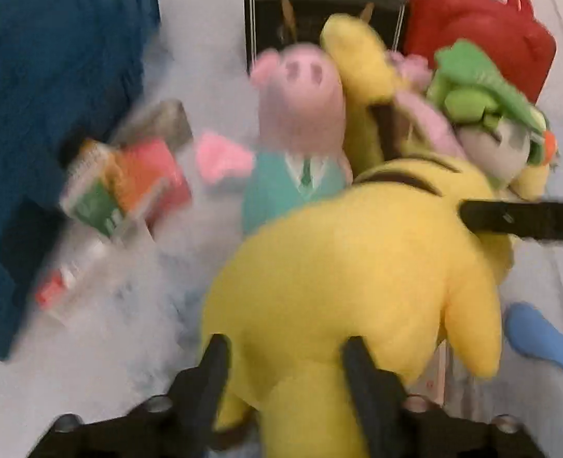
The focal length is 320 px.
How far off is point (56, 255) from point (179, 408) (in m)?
0.338

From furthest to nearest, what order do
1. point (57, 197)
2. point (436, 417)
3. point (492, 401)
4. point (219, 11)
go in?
point (219, 11) → point (57, 197) → point (492, 401) → point (436, 417)

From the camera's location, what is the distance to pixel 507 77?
0.425 meters

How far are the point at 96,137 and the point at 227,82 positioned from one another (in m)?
0.289

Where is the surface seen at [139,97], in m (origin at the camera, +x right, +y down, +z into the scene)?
(-0.255, -0.243, 0.503)

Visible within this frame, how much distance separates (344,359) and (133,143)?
371 mm

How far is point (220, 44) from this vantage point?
63.2 cm

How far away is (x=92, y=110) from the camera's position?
0.992ft

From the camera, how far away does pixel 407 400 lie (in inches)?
2.95

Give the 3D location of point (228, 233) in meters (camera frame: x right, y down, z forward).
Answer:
(-0.056, 0.004, 0.330)

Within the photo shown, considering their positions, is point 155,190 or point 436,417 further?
point 155,190

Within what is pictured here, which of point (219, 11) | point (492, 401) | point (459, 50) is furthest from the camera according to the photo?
point (219, 11)

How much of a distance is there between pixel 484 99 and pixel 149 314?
407mm

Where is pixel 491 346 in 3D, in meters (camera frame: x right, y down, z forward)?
(0.115, 0.060, 0.137)

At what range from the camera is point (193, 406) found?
2.98 inches

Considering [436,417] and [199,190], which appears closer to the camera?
[436,417]

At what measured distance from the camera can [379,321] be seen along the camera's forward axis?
0.373 ft

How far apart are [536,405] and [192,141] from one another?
53.7 centimetres

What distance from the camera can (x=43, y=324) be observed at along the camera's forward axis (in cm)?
26.0

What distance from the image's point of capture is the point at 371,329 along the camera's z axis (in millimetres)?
112

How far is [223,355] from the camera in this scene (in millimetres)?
104

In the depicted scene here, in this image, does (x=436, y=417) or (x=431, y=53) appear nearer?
(x=436, y=417)

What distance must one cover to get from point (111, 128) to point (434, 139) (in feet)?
1.340
